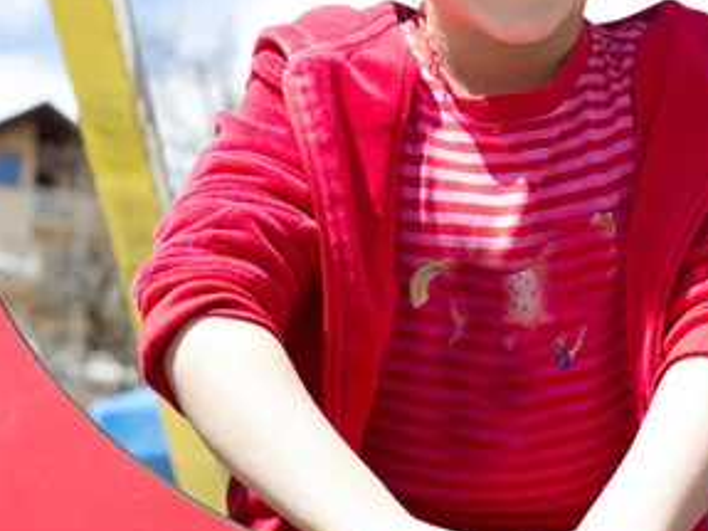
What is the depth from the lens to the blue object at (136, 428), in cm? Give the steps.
Opposite edges: (142, 386), (170, 483)
Real size across the line of sight ≈ 15.7 cm
Apparent size = √((170 − 142)² + (483 − 386)²) = 101 px
Focal length ≈ 1850 px
Distance from the camera = focal length × real size ÷ apparent size = 1850 × 15.7 ÷ 101 = 287.6 cm
